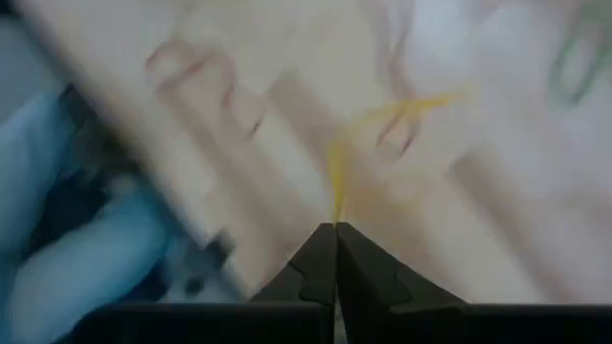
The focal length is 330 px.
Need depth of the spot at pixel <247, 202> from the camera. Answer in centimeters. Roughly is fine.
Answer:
33
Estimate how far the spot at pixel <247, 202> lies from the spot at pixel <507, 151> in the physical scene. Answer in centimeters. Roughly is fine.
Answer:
23
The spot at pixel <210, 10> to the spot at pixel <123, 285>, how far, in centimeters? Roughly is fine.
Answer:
28
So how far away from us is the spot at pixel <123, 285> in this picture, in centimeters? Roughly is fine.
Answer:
32
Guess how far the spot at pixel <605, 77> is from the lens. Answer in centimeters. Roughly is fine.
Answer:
25
